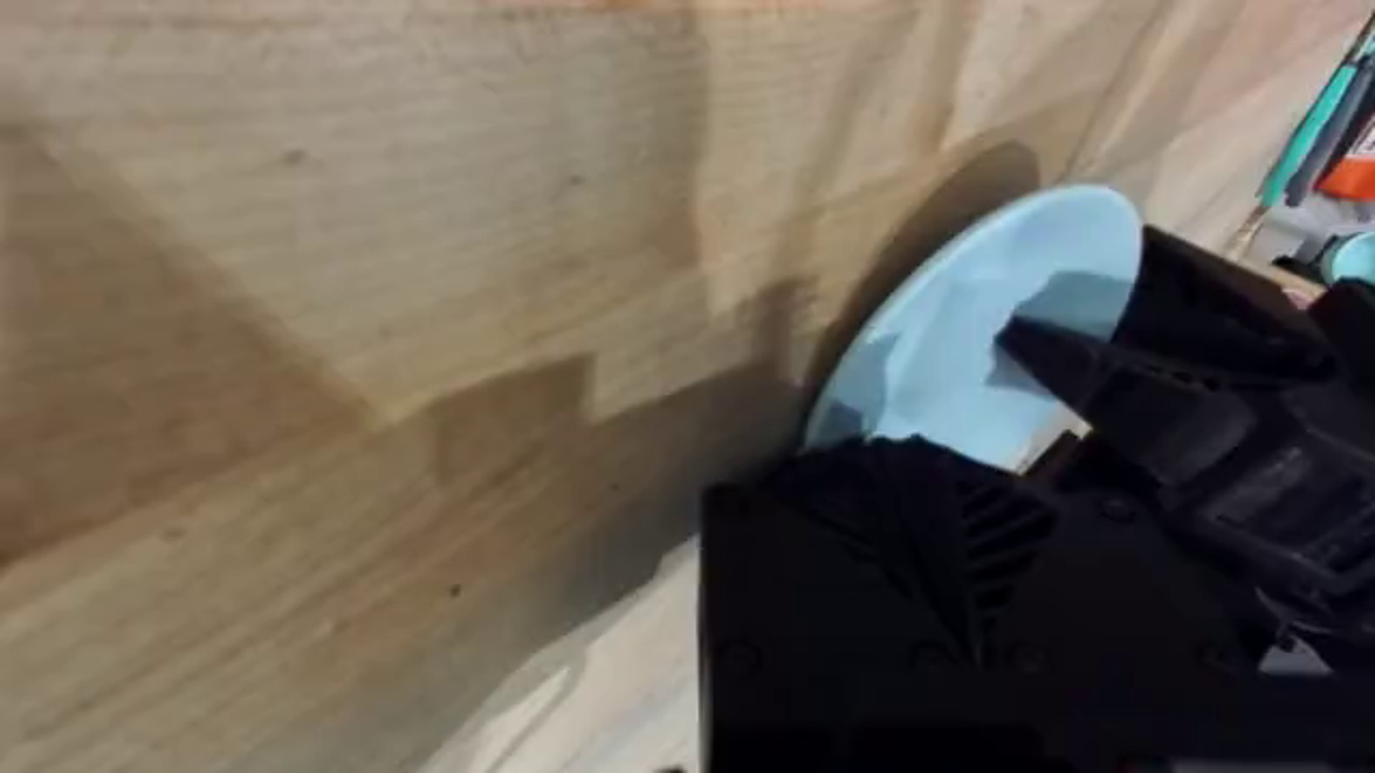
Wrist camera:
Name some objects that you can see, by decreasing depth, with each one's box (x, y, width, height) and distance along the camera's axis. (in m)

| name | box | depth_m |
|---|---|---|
| orange object | [1317, 116, 58, 84] | 0.634 |
| teal marker | [1261, 15, 114, 193] | 0.587 |

